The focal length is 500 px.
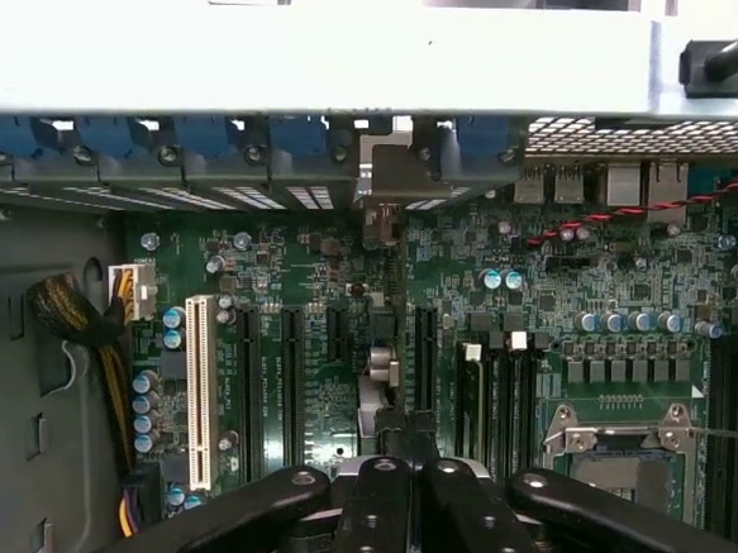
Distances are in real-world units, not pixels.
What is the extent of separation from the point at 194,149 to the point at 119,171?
0.022 m

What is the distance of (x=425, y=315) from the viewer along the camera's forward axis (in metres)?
0.224

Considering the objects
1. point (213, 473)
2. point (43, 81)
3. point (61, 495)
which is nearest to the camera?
point (43, 81)

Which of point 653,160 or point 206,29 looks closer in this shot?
point 206,29

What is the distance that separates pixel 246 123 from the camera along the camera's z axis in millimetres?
114

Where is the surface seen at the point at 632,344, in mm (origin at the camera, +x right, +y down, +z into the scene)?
(126, 33, 237)

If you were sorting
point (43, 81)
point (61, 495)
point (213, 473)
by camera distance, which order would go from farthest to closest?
point (213, 473) > point (61, 495) > point (43, 81)

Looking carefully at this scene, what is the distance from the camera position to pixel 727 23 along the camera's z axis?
0.083m

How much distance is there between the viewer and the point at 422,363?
225 mm

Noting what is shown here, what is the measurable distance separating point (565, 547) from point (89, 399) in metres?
0.190

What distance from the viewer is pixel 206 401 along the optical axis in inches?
8.59

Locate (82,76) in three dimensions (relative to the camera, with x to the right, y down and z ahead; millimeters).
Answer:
(-45, -31, 77)

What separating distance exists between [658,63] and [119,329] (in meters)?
0.180

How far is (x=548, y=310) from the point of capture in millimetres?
235

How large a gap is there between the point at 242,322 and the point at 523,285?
0.427ft

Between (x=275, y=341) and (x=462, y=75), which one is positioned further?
(x=275, y=341)

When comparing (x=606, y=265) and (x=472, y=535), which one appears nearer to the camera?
(x=472, y=535)

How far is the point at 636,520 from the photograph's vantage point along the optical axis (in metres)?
0.087

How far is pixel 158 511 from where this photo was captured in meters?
0.226

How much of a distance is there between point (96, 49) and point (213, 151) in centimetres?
3.6

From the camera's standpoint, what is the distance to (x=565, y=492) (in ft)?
0.314

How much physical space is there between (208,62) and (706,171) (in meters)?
0.231

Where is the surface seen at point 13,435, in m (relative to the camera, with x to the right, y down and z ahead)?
(-0.116, 0.052, 0.160)
